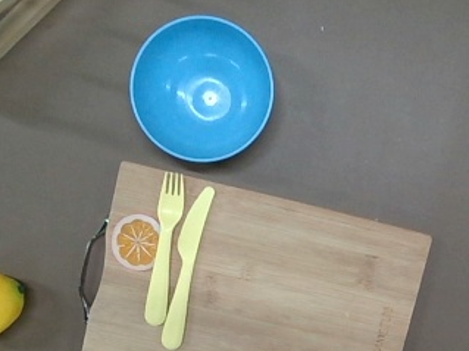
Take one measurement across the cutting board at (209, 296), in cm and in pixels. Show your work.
Physical size: about 32.3 cm
Endpoints: (102, 270), (403, 344)
Size in the image = sqrt((403 - 102)^2 + (344 - 270)^2) = 310 px
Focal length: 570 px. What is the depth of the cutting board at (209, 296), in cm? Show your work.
Distance = focal length * physical size / size in the image = 570 * 32.3 / 310 = 59.4 cm
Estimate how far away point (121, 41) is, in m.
0.578
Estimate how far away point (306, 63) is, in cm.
58.5
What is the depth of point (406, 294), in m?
0.597
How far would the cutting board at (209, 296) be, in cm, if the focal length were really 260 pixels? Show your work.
Distance = focal length * physical size / size in the image = 260 * 32.3 / 310 = 27.1 cm
